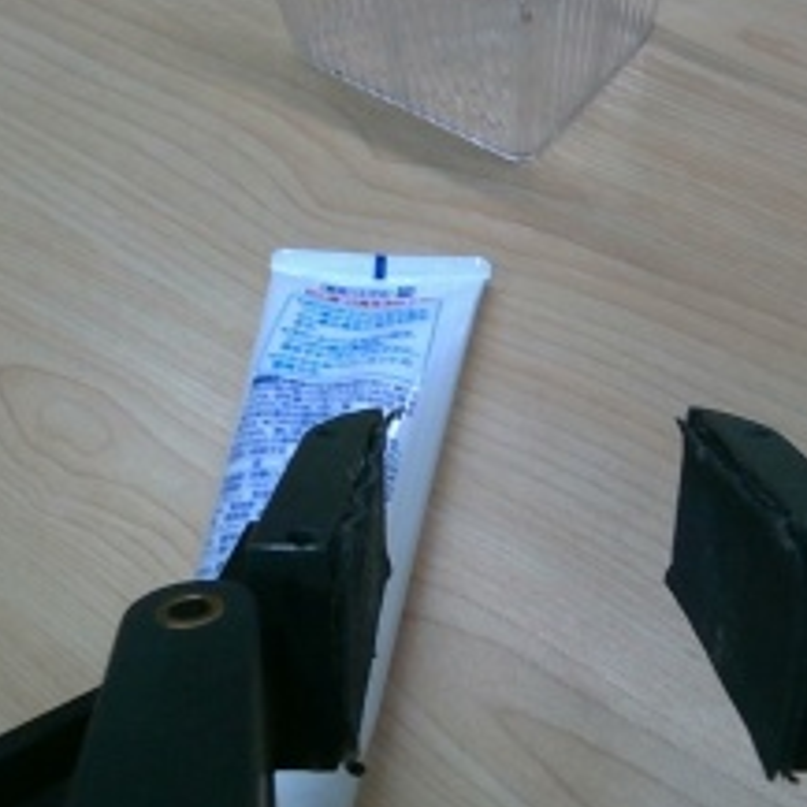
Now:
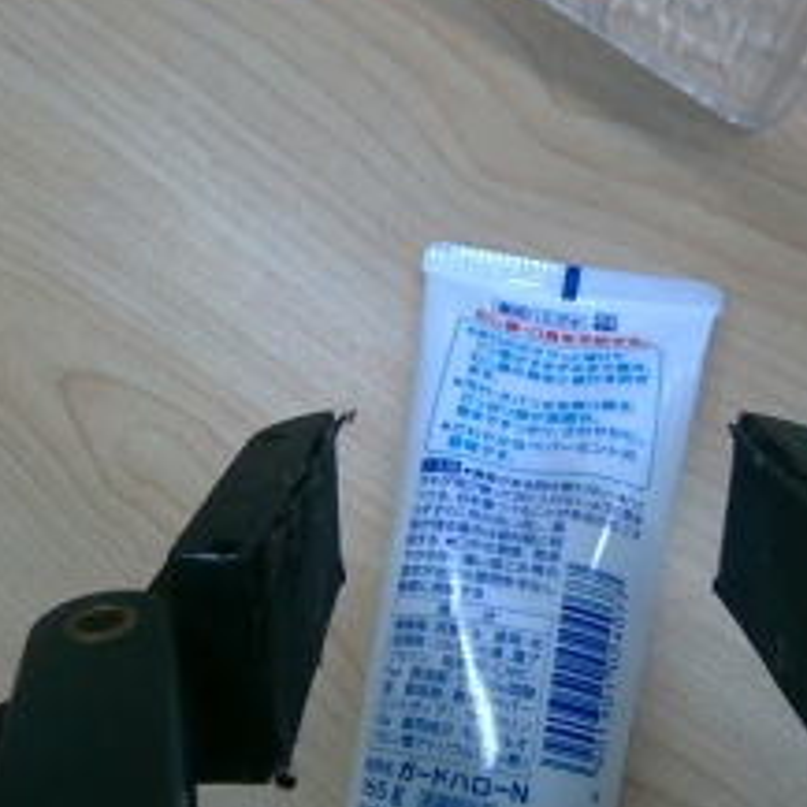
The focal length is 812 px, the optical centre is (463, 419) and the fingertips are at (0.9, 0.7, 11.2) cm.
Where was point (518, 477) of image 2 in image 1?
[322, 382]
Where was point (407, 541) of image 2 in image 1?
[237, 429]
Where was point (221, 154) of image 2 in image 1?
[126, 211]
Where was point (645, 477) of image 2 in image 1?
[418, 377]
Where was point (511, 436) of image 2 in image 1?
[321, 361]
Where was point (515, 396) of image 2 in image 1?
[328, 338]
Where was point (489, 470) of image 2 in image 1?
[301, 380]
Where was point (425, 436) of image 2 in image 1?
[256, 363]
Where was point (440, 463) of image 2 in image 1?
[265, 378]
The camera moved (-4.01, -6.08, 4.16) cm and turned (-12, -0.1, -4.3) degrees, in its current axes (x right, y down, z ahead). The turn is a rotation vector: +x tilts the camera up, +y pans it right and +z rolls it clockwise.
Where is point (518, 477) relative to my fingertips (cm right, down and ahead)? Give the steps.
Same point in image 1: (322, 382)
Lens distortion: small
Without the rotation = (322, 382) rotated by (12, 0.1, 4.3) degrees = (329, 197)
Shift in y = 197 − 477 = -280 px
Pixels from centre = 197 − 419 = -222 px
Depth = (focal length × move down − pixels from centre × move ahead) / shift = (812 × (-6.08) − (-222) × 4.16) / (-280) = (-4936.96 − (-923.52)) / (-280) = -4013.44 / (-280) = 14.3 cm
Right of the camera = (x − centre x) × depth / focal length = (518 − 463) × 14.3 / 812 = 1.0 cm
Down from the camera = (y − centre y) × depth / focal length = (477 − 419) × 14.3 / 812 = 1.0 cm
From the fingertips = (right, down, depth) − fingertips = (1.0, 1.0, 14.3) − (0.9, 0.7, 11.2) = (0.1, 0.3, 3.1) cm
Would the fingertips close on that exact spot? no
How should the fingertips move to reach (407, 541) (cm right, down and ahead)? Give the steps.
Same point in image 1: (237, 429)
Lens distortion: small
Without the rotation = (237, 429) rotated by (12, 0.1, 4.3) degrees = (240, 240)
Shift in y = 240 − 541 = -301 px
Pixels from centre = 240 − 419 = -179 px
Depth = (focal length × move down − pixels from centre × move ahead) / shift = (812 × (-6.08) − (-179) × 4.16) / (-301) = (-4936.96 − (-744.64)) / (-301) = -4192.32 / (-301) = 13.9 cm
Right of the camera = (x − centre x) × depth / focal length = (407 − 463) × 13.9 / 812 = -1.0 cm
Down from the camera = (y − centre y) × depth / focal length = (541 − 419) × 13.9 / 812 = 2.1 cm
From the fingertips = (right, down, depth) − fingertips = (-1.0, 2.1, 13.9) − (0.9, 0.7, 11.2) = (-1.9, 1.4, 2.7) cm
Would the fingertips close on that exact spot? no
